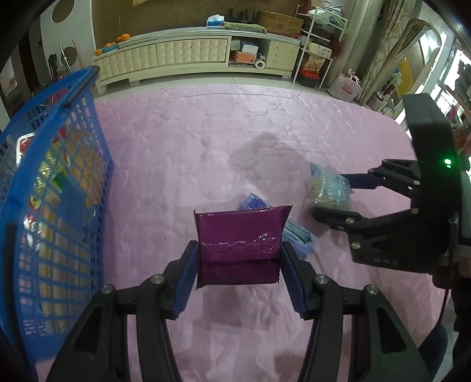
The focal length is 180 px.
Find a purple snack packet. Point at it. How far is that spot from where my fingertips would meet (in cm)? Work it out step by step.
Where the fingertips would meet: at (237, 244), depth: about 13.1 cm
Purple snack packet: at (239, 243), depth: about 11.2 cm
Ahead = object depth - fingertip depth = 11.2 - 13.1 = -1.9 cm
Right of the fingertips: about 0.1 cm
Down from the fingertips: about -0.6 cm
Straight-line distance = sqrt(ahead^2 + right^2 + down^2) = sqrt((-1.9)^2 + 0.1^2 + (-0.6)^2) = 2.0 cm
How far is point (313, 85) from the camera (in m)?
1.29
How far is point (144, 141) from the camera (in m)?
0.22
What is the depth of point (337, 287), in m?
0.07
